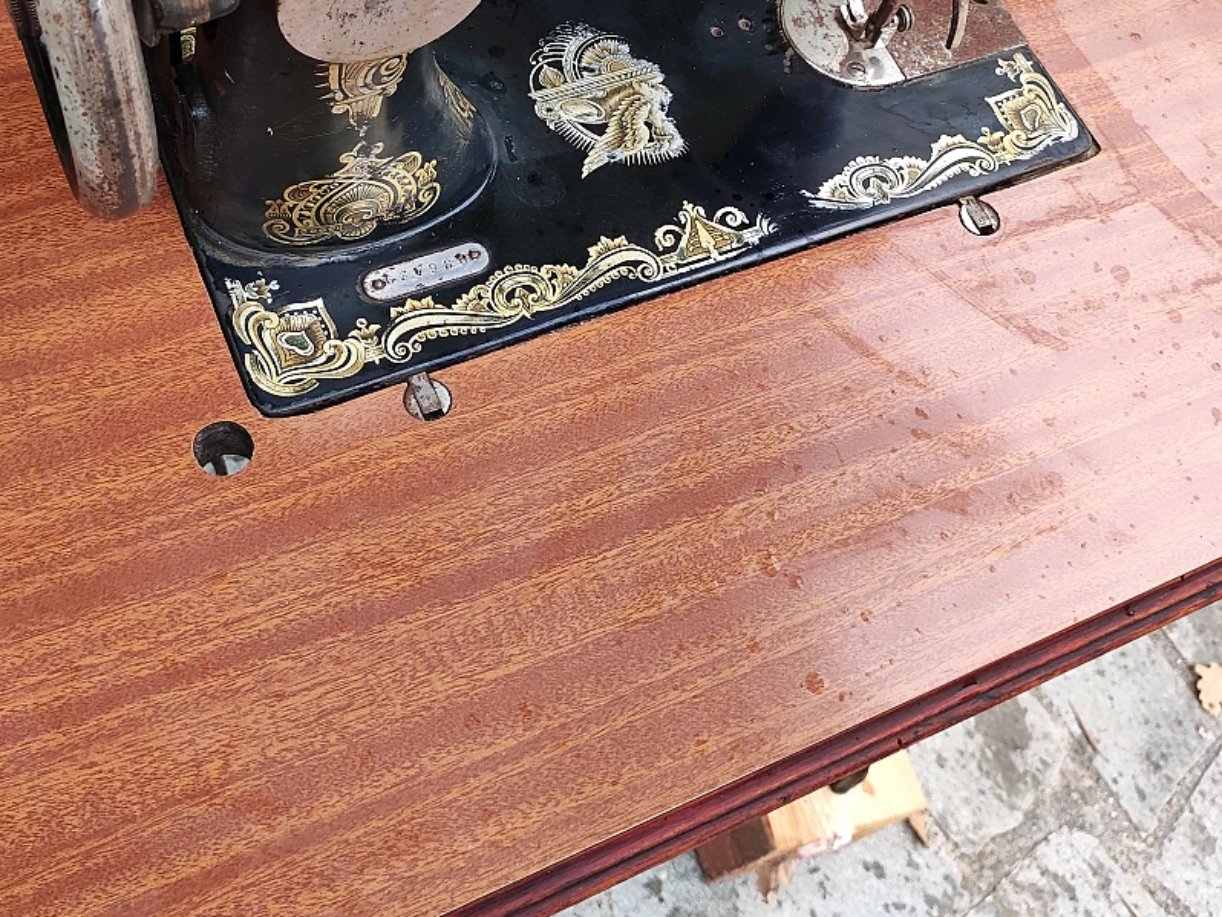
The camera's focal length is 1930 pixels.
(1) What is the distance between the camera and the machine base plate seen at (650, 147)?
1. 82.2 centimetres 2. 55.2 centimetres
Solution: 1.
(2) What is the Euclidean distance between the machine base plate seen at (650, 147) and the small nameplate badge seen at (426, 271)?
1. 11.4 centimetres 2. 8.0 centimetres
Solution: 1.
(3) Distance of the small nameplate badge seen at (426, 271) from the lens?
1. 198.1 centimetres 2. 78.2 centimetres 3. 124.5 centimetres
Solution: 2.
